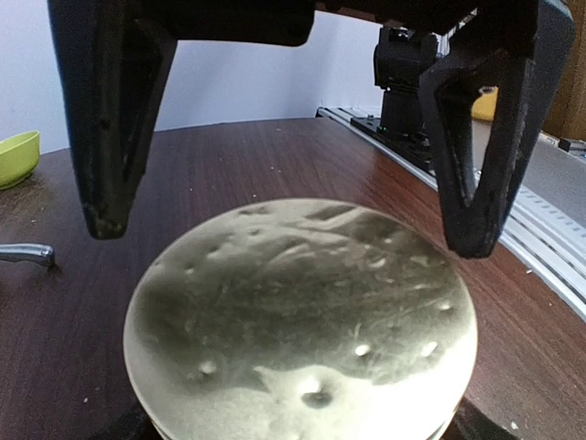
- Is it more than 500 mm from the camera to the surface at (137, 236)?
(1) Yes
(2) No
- (2) No
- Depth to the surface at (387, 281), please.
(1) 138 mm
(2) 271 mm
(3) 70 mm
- (3) 70 mm
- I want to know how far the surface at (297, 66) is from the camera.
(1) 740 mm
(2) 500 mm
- (2) 500 mm
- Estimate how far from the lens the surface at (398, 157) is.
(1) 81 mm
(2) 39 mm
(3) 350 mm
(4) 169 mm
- (3) 350 mm
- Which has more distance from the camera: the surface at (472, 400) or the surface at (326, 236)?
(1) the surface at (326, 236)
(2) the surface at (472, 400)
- (2) the surface at (472, 400)
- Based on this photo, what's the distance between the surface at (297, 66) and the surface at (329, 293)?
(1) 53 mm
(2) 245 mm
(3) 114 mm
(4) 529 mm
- (4) 529 mm
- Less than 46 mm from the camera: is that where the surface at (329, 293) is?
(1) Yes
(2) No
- (2) No
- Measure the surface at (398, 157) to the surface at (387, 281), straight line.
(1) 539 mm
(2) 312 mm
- (2) 312 mm
